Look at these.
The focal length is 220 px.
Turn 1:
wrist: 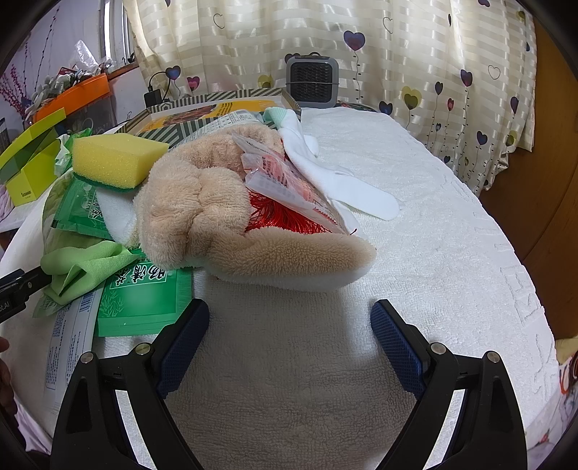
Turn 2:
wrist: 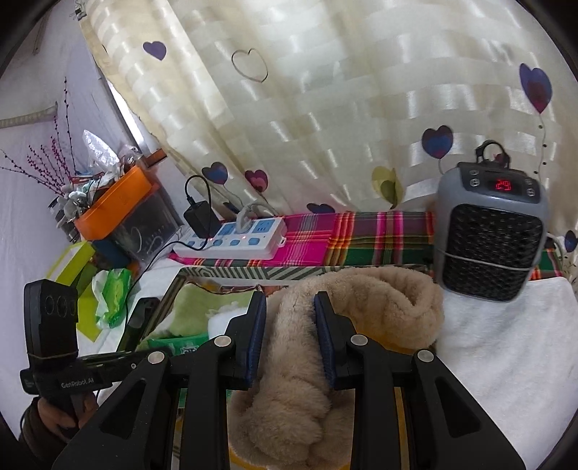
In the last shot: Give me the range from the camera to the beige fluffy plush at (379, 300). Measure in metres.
0.130
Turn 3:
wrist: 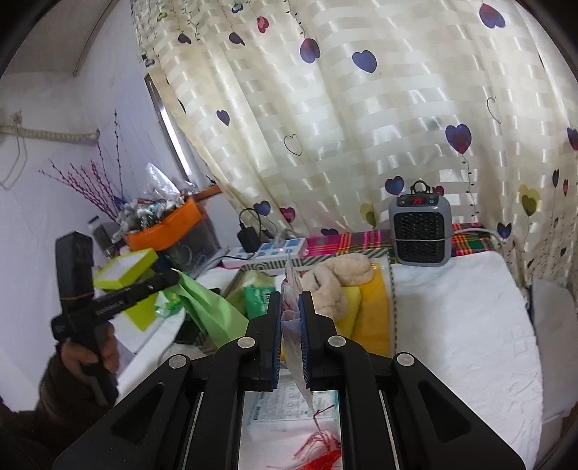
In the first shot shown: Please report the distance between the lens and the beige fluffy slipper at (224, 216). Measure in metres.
0.094
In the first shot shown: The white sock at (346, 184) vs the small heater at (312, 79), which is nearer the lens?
white sock
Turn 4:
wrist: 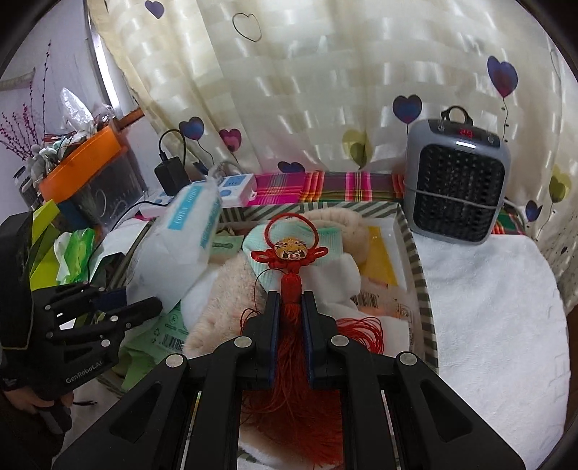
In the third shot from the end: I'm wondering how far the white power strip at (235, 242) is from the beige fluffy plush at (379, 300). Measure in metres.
0.280
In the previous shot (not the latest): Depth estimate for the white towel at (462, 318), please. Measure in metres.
0.231
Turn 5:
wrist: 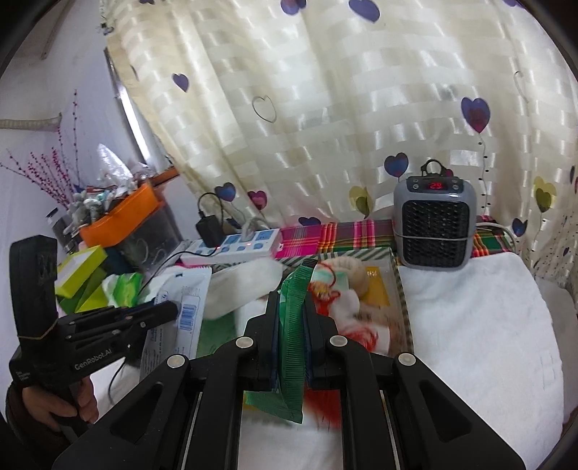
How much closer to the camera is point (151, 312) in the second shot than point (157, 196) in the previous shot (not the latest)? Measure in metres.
0.098
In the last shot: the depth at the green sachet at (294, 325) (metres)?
0.100
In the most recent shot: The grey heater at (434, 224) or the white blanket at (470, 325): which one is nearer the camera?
white blanket
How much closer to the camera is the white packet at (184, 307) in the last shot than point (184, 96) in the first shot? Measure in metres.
0.320
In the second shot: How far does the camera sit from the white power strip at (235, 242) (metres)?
0.366
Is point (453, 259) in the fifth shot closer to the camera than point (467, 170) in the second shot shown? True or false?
False.
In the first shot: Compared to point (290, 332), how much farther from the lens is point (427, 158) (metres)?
0.159
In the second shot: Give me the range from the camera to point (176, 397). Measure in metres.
0.060
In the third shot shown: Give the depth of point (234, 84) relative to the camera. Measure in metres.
0.455
